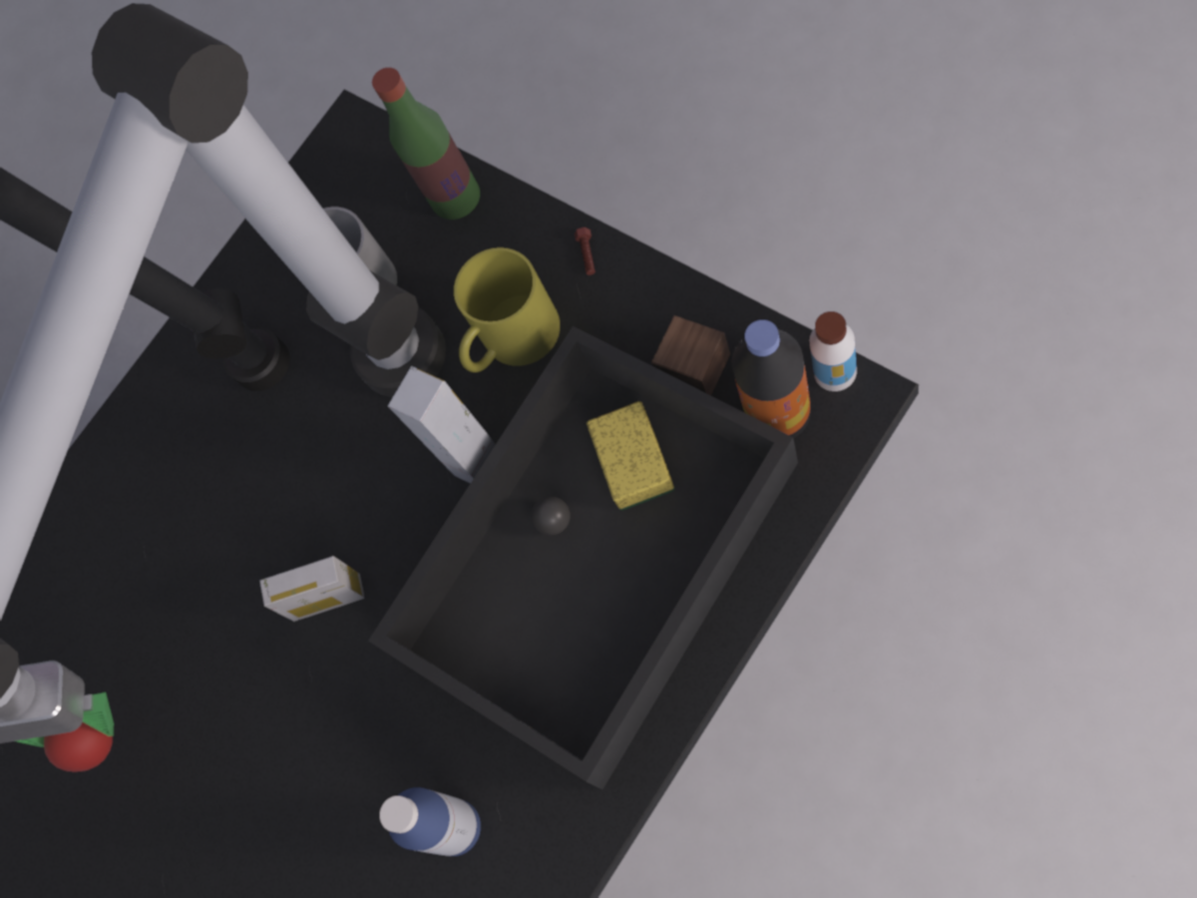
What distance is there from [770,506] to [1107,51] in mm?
1335

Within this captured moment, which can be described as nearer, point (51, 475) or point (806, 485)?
point (51, 475)

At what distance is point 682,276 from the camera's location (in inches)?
57.14

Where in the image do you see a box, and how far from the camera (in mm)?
(312, 589), 1335 mm

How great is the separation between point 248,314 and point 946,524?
1082mm

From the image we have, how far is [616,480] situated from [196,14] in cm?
180.4

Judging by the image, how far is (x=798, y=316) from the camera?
2.181 metres

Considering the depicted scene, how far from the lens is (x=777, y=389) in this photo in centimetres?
123.8

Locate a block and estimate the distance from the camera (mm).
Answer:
(692, 354), 1355 mm

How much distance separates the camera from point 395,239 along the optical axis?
1543 millimetres

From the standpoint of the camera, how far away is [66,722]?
1211mm

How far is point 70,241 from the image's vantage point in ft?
3.294

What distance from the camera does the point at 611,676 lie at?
1.315 m

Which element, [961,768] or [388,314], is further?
[961,768]

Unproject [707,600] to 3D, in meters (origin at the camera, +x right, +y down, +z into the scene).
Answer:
(0.106, 0.147, 1.294)

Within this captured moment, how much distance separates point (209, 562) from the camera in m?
1.452

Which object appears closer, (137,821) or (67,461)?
(137,821)

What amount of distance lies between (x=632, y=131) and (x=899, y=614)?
3.211ft

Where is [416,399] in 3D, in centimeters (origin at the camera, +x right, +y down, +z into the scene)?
(-16.9, -4.6, 123.2)
